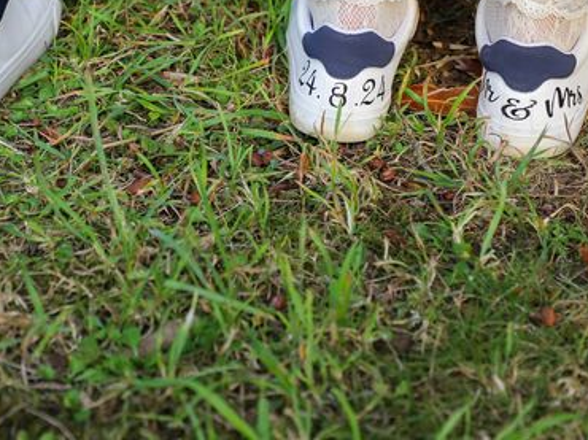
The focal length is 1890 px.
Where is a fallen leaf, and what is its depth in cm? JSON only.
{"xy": [441, 99], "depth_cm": 132.1}
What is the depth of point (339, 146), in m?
1.276
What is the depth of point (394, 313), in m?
1.145
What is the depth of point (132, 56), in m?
1.359
